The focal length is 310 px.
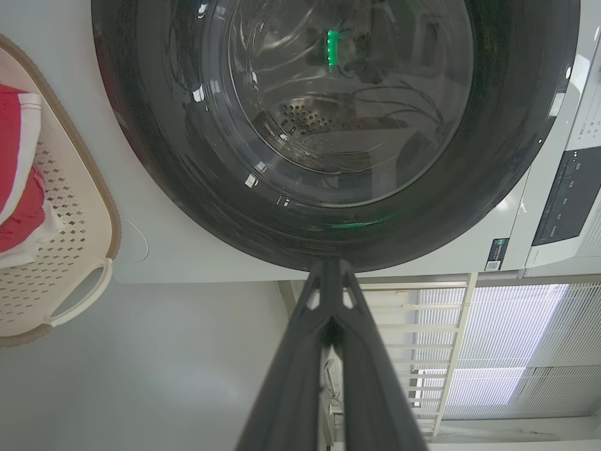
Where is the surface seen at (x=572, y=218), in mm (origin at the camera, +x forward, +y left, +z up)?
(417, -416, 9)

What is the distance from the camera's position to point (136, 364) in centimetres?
68.2

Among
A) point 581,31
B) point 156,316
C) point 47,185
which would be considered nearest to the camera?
point 581,31

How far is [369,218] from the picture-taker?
399mm

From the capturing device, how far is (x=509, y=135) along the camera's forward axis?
0.295 meters

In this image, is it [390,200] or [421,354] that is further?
[421,354]

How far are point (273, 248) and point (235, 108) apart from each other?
0.631 feet

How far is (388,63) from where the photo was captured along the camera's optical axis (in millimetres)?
339

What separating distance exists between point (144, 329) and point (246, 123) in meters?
0.553

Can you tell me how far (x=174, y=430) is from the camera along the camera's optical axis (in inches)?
31.32

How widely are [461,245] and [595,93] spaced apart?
25.0 centimetres

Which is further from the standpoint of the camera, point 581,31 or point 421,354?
point 421,354

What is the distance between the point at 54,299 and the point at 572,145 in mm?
675

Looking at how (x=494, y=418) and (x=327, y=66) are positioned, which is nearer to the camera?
(x=327, y=66)

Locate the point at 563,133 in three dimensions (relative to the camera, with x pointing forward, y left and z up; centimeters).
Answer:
(34.3, -33.3, 11.7)

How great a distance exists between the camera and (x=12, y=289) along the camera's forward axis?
15.33 inches

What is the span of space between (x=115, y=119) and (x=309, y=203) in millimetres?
269

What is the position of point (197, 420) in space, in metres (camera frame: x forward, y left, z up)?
(0.901, 0.292, -0.559)

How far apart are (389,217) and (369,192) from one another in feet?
0.141

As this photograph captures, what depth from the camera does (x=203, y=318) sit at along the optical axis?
3.190 feet

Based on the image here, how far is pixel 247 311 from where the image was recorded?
1322mm

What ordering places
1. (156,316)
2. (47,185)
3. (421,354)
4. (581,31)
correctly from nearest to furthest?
1. (581,31)
2. (47,185)
3. (156,316)
4. (421,354)

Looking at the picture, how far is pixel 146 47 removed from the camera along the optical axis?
0.313m
